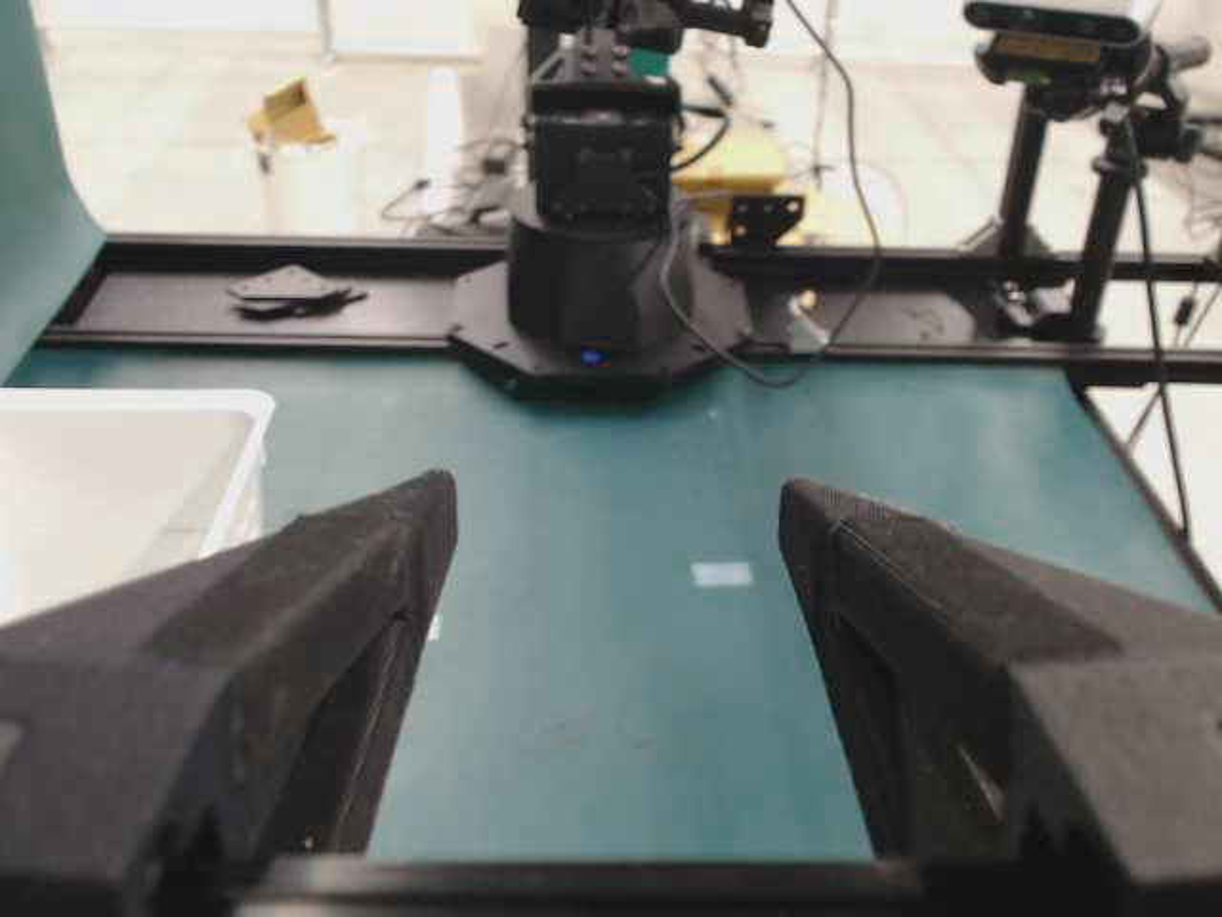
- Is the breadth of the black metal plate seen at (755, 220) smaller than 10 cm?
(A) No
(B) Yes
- (B) Yes
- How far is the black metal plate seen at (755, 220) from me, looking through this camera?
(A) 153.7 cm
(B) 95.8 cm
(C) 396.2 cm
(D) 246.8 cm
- (B) 95.8 cm
